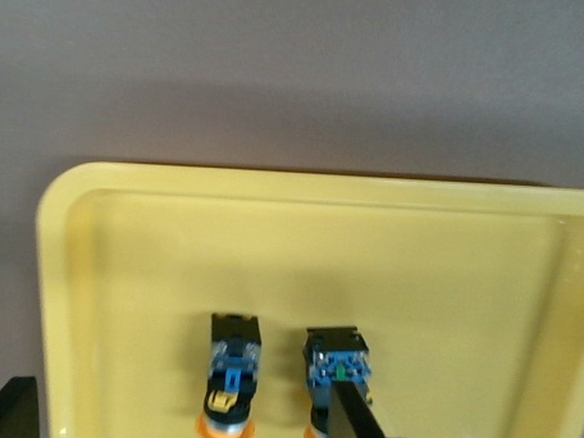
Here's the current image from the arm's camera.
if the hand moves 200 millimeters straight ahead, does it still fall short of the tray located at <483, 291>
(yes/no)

No.

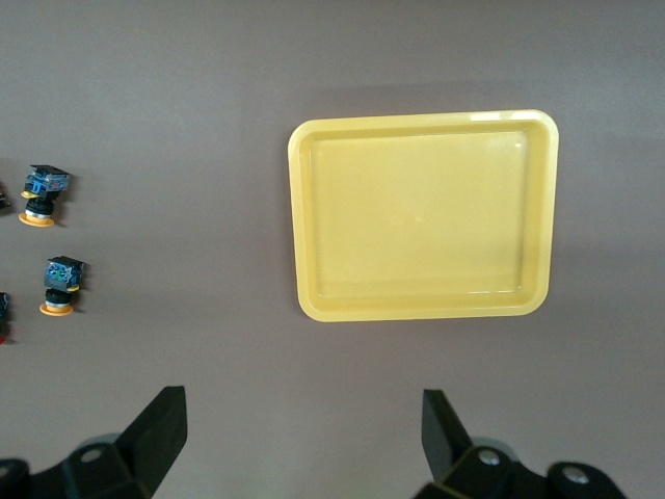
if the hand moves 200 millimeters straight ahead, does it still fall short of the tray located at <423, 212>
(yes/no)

Yes.

